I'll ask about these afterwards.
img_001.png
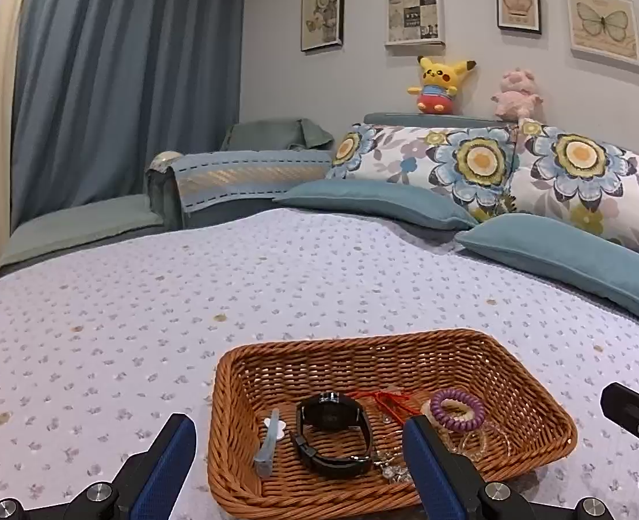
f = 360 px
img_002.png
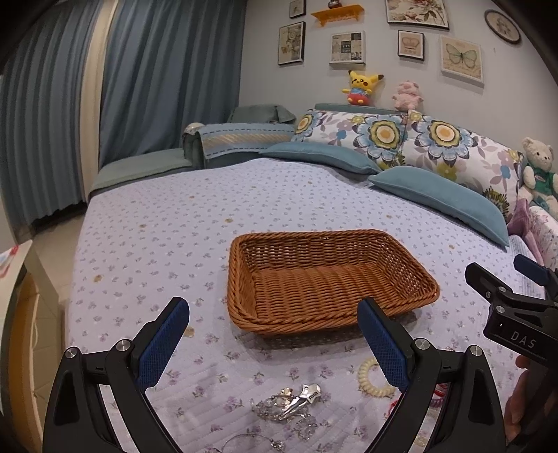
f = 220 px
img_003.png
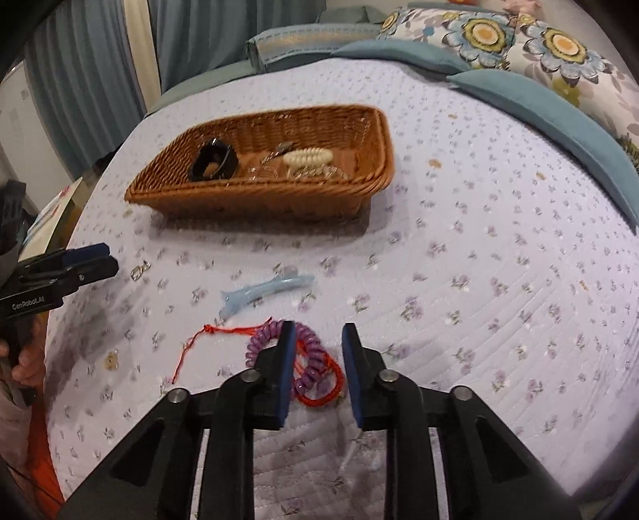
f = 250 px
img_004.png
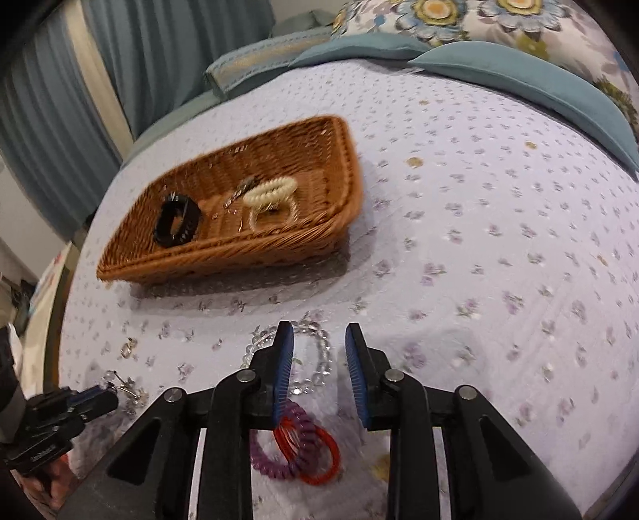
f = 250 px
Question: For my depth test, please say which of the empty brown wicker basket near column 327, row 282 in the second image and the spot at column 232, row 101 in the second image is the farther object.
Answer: The more distant is the spot at column 232, row 101 in the second image.

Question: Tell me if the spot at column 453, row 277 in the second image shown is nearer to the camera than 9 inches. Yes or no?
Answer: no

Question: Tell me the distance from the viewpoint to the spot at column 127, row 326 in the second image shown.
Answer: Roughly 8.8 inches.

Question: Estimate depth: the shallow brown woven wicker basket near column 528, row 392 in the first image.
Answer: That's 10.8 inches.

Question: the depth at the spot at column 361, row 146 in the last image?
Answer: I'd say 11.5 inches.

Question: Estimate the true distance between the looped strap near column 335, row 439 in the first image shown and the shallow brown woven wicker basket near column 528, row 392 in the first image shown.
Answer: Around 7.4 inches, point to point.

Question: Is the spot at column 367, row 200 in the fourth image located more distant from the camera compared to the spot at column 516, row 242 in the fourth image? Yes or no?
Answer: yes

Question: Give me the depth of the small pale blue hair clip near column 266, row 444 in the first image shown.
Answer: Close to 10.0 inches.

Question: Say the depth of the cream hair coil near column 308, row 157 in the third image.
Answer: Around 9.3 inches.

